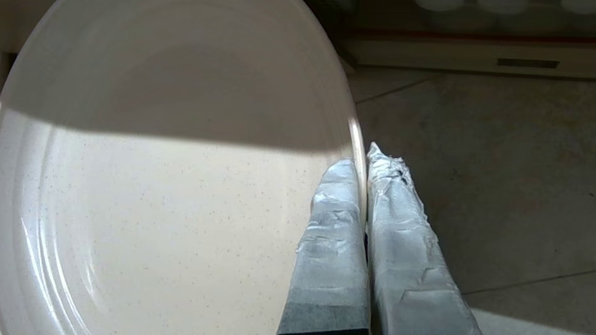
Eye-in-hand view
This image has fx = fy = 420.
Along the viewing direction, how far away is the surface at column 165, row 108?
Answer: About 20 cm
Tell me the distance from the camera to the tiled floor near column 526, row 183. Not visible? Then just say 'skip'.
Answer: About 58 cm
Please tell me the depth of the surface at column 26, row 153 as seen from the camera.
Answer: About 21 cm
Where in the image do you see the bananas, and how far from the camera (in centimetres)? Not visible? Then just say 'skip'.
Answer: skip
